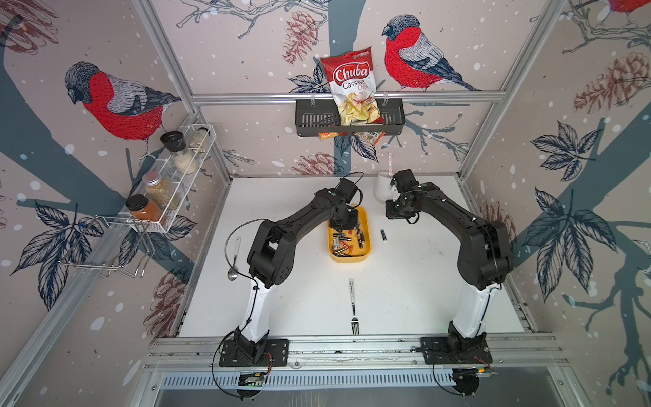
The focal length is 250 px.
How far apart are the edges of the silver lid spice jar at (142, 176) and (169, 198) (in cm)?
8.3
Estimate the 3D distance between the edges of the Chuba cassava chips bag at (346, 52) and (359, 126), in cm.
24.7
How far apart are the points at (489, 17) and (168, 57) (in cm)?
104.9
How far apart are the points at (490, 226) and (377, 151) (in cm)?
74.0
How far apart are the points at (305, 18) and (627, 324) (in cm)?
118.7
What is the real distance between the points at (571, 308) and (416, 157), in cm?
78.1
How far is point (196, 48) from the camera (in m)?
0.82
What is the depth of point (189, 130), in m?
0.91
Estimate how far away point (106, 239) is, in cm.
59.1
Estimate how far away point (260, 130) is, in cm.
110.1
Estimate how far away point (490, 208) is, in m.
1.07
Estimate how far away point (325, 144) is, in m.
1.17
